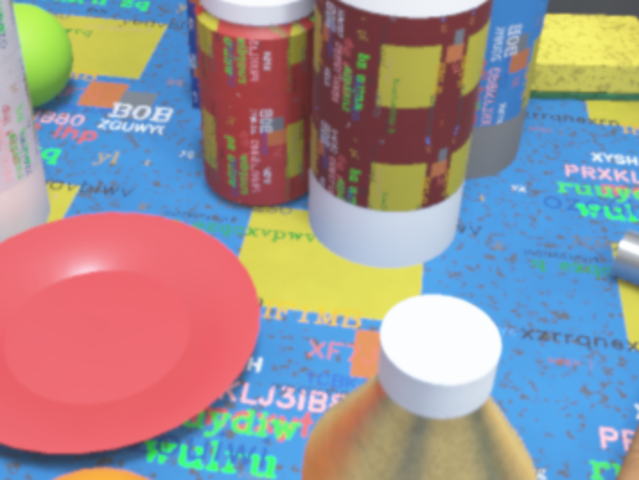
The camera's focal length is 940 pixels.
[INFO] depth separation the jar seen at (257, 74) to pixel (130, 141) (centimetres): 11.4
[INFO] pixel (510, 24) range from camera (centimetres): 52.2
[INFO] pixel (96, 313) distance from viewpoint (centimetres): 48.6
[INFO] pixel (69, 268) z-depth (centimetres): 50.8
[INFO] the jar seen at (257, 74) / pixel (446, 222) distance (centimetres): 13.2
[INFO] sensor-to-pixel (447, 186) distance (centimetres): 50.3
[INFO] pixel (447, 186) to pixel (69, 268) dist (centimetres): 20.9
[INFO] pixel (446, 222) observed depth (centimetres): 52.2
